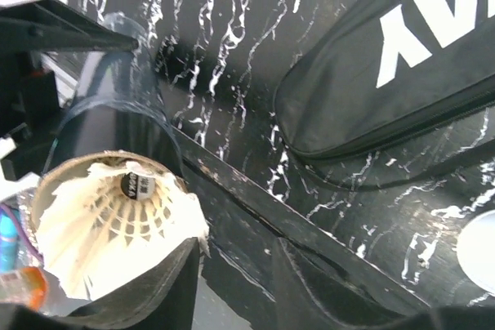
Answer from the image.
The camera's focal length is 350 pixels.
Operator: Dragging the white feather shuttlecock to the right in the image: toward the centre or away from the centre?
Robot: toward the centre
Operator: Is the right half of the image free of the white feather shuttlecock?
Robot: yes
